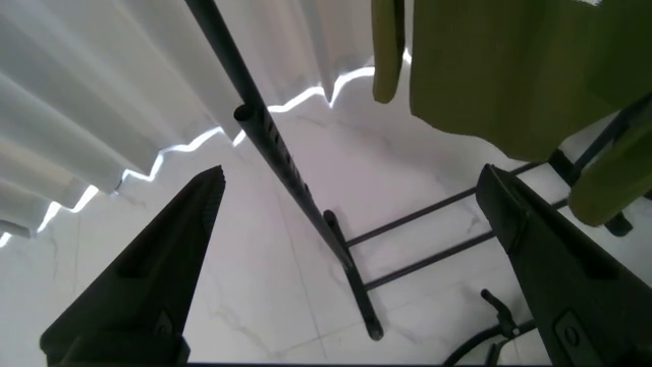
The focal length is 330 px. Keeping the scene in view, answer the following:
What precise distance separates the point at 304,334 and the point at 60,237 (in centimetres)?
107.2

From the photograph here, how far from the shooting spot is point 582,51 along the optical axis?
0.40 metres

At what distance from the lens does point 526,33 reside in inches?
16.55

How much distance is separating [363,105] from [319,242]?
0.57 metres

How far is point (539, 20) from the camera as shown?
0.40 m

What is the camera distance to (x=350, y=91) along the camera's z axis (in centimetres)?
134.2

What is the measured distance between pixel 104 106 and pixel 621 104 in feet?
4.33

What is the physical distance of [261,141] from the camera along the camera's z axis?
0.35m

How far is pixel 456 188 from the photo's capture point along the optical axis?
1.05 m

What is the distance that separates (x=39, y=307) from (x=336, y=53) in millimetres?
1424

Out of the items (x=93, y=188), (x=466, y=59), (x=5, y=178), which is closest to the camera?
(x=466, y=59)

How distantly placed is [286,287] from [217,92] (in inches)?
28.36

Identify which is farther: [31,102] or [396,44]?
[31,102]

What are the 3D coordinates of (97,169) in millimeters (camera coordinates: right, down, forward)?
(-867, -57, 1244)

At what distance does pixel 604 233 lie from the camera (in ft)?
2.96

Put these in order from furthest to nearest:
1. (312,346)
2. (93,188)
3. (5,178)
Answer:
1. (93,188)
2. (5,178)
3. (312,346)

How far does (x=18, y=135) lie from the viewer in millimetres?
1002

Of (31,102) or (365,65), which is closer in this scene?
(31,102)

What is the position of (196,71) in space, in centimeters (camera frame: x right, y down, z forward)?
(-41.9, -36.7, 106.7)

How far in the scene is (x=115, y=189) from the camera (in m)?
1.34

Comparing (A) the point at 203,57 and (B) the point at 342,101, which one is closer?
(A) the point at 203,57

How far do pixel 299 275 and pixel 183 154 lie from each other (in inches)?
28.84

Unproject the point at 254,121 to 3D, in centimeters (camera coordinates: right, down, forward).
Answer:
(-6.9, -6.2, 32.4)
